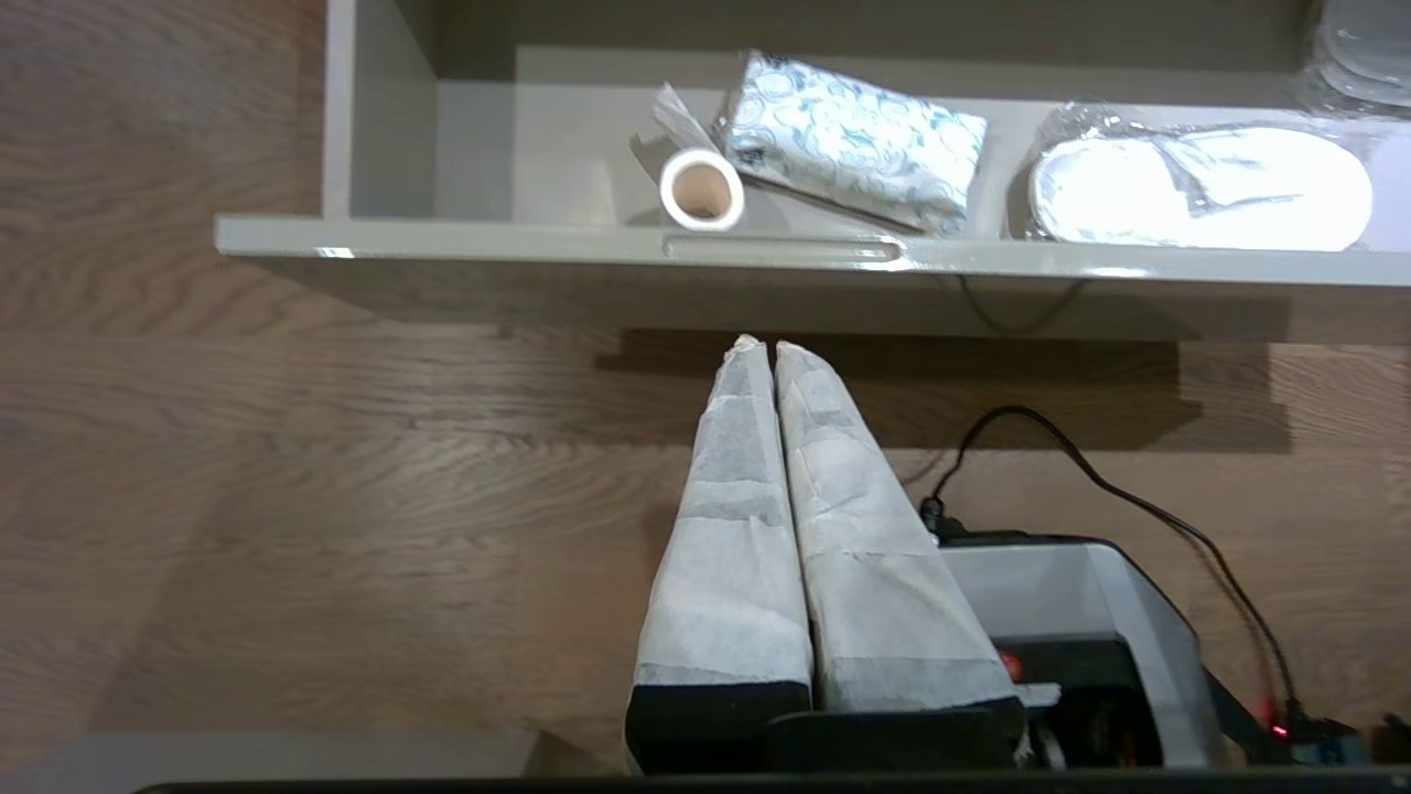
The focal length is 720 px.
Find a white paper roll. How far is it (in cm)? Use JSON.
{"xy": [702, 191], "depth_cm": 49.7}
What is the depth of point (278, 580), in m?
0.92
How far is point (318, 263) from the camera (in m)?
0.37
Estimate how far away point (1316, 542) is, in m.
1.01
